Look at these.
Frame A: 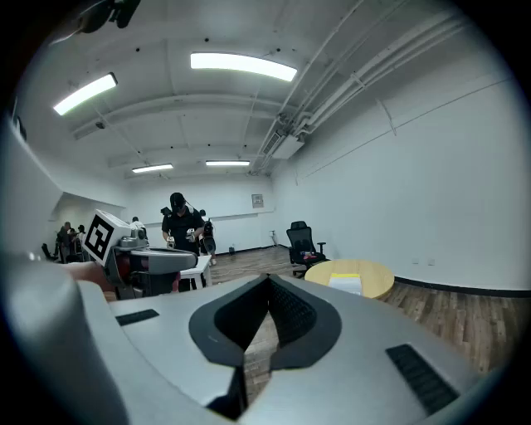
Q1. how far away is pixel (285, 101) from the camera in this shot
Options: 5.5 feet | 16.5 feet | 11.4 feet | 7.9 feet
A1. 5.5 feet

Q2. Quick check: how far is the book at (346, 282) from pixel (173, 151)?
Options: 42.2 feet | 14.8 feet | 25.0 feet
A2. 14.8 feet

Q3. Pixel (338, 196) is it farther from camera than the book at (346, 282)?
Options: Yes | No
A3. Yes

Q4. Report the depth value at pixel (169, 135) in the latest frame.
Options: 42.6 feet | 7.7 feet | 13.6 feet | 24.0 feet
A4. 7.7 feet

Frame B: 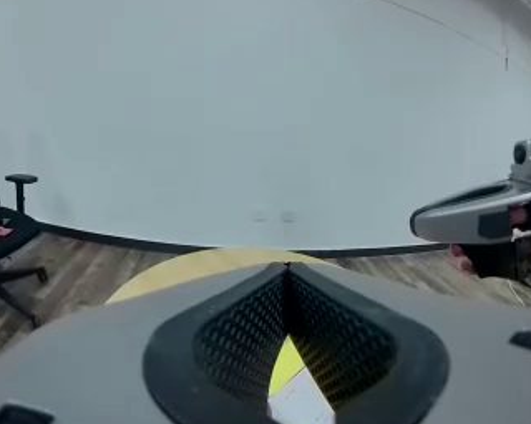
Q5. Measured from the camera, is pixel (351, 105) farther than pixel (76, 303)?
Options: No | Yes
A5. Yes

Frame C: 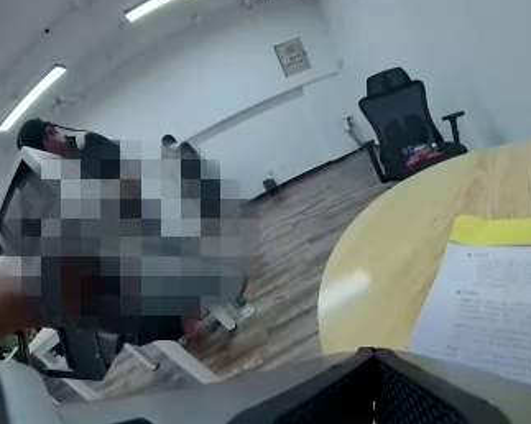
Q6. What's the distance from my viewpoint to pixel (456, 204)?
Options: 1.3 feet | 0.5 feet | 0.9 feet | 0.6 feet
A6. 0.9 feet

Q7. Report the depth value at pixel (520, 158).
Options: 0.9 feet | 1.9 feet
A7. 0.9 feet

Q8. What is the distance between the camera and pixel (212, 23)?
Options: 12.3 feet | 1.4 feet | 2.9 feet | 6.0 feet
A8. 12.3 feet

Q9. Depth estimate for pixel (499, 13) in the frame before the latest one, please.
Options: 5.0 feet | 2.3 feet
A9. 5.0 feet

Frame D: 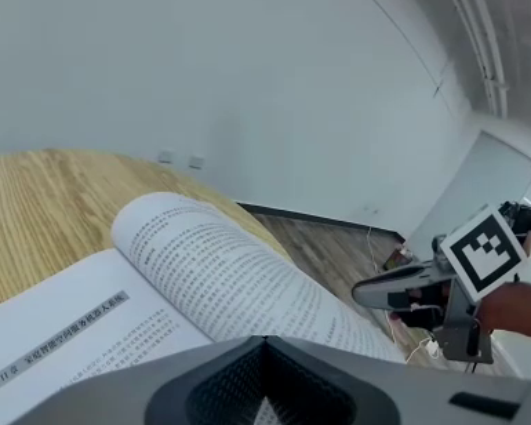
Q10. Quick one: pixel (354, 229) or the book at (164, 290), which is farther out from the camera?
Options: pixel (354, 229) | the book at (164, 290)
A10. pixel (354, 229)

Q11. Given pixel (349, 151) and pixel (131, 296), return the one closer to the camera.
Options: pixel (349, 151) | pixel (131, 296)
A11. pixel (131, 296)

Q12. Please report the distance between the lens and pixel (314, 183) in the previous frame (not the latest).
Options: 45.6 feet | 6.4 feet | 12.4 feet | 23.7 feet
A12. 12.4 feet

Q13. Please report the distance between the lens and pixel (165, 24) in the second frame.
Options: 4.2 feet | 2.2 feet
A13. 4.2 feet

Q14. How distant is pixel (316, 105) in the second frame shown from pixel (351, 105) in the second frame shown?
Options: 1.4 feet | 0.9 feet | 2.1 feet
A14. 0.9 feet

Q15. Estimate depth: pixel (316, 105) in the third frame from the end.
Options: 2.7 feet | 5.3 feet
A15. 5.3 feet

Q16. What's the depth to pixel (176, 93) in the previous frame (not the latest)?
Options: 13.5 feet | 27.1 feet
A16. 13.5 feet

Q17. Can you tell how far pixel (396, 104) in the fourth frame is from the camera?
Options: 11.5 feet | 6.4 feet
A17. 6.4 feet

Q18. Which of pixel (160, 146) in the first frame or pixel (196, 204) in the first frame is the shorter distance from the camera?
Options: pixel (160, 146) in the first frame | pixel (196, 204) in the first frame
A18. pixel (160, 146) in the first frame

